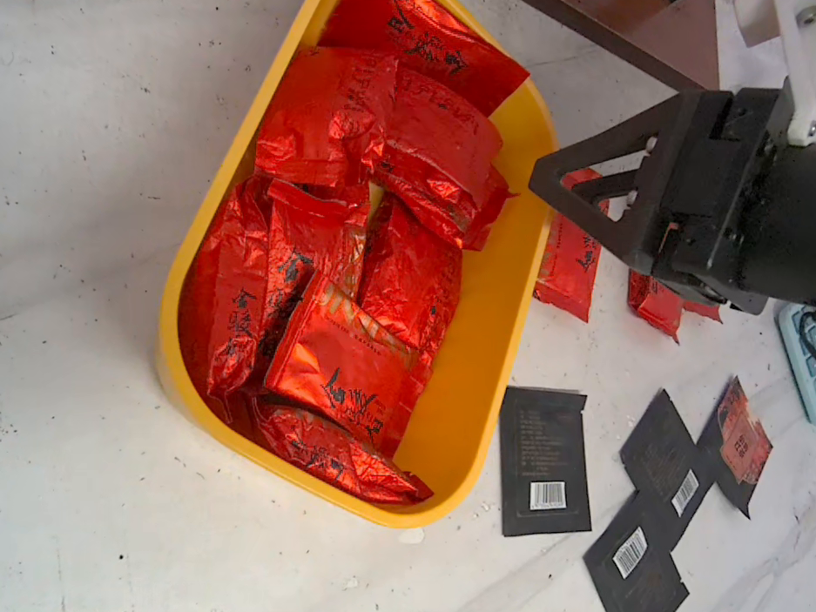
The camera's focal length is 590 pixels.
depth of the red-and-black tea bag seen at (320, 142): 26.7 cm
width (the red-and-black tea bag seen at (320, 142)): 5.5 cm
